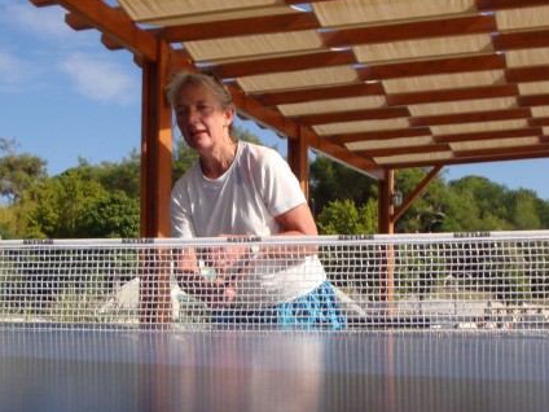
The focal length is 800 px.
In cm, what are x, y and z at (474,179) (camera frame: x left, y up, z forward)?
(-1006, 130, 4135)

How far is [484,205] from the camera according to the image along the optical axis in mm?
39899

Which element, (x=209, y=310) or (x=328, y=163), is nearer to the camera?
(x=209, y=310)

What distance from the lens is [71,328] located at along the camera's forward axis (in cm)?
347

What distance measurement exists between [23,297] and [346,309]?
1540 mm

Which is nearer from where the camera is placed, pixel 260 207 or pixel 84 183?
pixel 260 207

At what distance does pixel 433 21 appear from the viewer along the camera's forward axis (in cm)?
687

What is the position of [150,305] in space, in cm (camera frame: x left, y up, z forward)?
(61, -49, 388)

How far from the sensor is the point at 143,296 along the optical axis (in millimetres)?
3844

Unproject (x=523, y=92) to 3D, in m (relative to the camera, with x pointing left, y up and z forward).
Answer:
(-2.64, 1.19, 8.80)

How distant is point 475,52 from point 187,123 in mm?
4694

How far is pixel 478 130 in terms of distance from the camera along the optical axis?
415 inches

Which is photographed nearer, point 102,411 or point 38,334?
point 102,411

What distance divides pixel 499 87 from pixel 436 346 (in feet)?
21.0

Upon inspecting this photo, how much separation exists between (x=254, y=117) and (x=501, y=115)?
3.00m

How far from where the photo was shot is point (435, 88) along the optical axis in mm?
8512

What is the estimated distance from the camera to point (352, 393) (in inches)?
52.7

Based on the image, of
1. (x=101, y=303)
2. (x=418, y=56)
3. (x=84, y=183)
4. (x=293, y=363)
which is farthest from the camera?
(x=84, y=183)

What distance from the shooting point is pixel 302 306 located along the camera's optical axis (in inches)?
125

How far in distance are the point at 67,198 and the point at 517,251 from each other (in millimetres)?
24483

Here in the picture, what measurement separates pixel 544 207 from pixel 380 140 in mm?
35529

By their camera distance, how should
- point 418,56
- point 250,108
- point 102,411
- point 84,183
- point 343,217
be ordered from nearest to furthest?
point 102,411
point 418,56
point 250,108
point 343,217
point 84,183

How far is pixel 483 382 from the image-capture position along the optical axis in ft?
5.10
